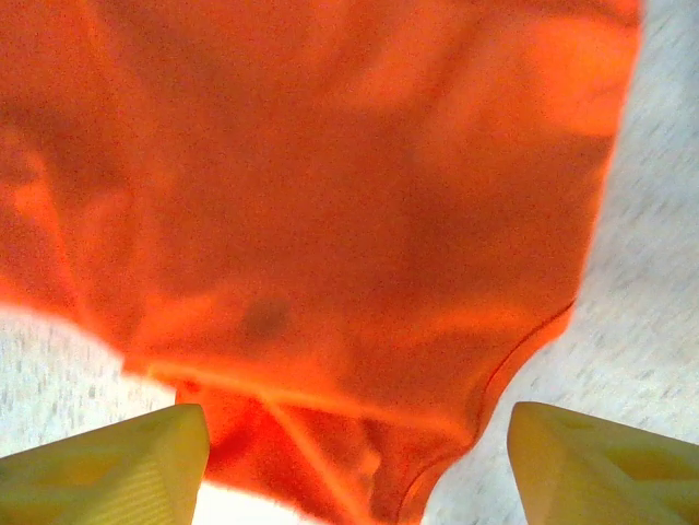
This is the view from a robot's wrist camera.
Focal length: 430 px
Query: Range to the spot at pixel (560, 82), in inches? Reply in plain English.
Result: Approximately 9.4 inches.
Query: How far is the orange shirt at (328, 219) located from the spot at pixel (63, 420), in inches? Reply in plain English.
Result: They're about 7.3 inches apart.
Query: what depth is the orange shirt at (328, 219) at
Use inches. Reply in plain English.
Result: It's roughly 9.4 inches from the lens.
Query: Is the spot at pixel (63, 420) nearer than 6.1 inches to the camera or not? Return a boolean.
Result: false
